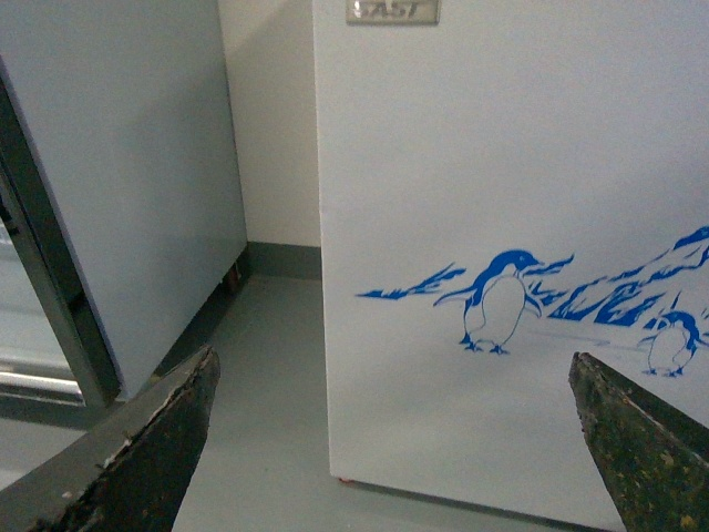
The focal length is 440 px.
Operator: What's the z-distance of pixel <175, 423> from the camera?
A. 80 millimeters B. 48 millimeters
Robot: A
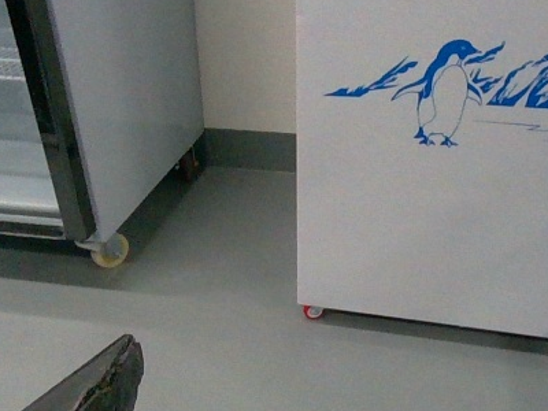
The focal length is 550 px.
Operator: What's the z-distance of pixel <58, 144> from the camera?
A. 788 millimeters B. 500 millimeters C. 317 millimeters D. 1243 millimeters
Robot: A
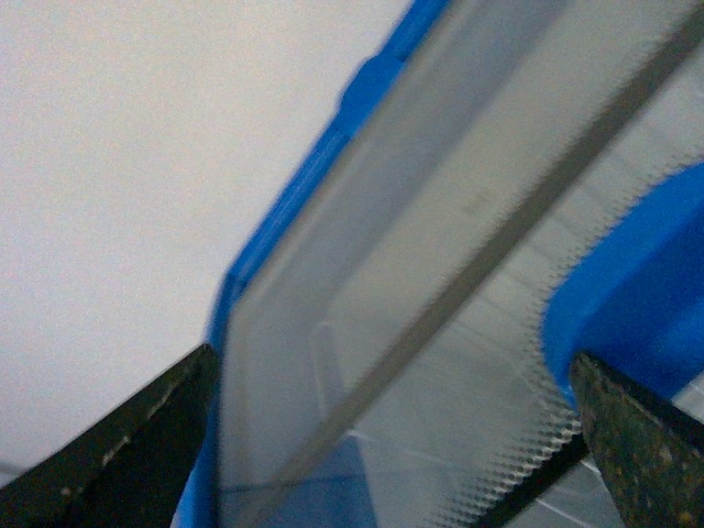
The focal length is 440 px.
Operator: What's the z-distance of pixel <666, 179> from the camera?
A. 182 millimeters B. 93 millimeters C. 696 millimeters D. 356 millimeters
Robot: B
